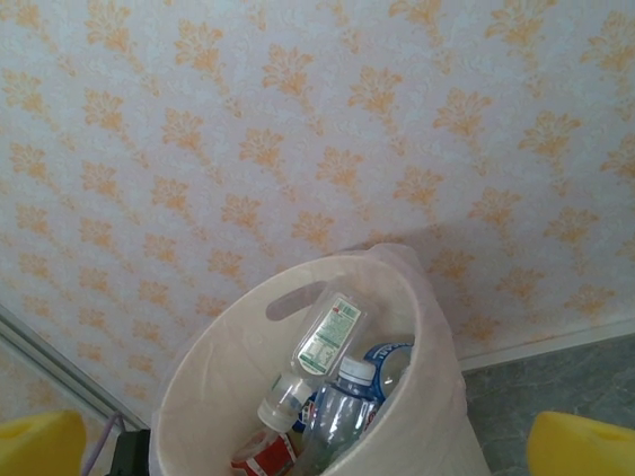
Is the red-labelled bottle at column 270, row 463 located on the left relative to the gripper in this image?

yes

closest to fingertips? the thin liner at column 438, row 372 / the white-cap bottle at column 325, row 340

the thin liner

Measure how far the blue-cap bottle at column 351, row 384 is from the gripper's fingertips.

32.1 cm

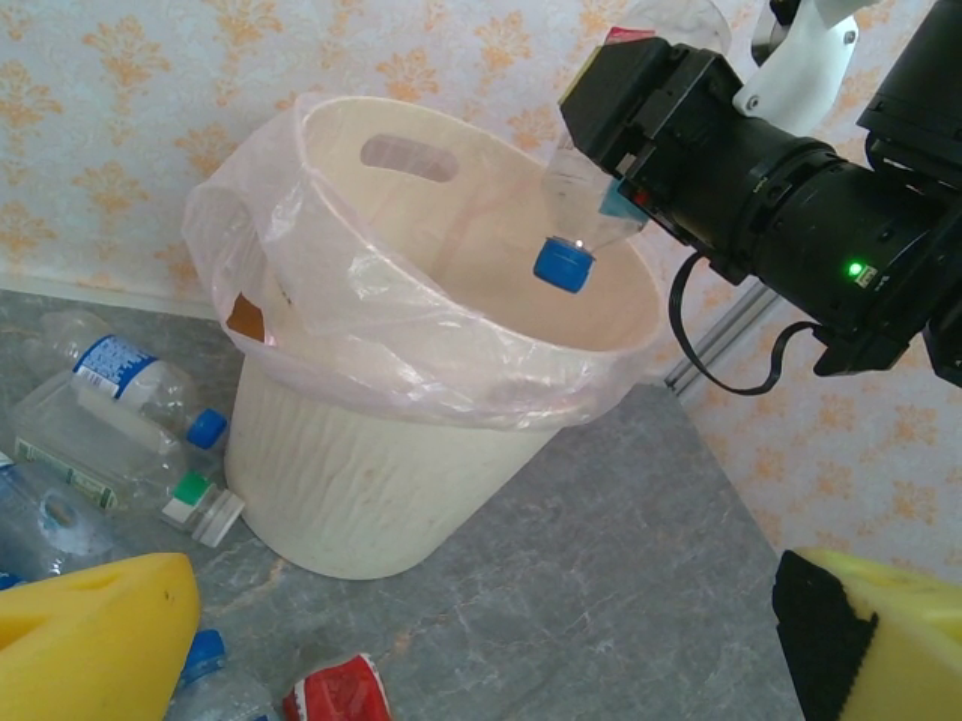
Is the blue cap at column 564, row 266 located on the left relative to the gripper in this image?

no

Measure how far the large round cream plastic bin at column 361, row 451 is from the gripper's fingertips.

27.8 cm

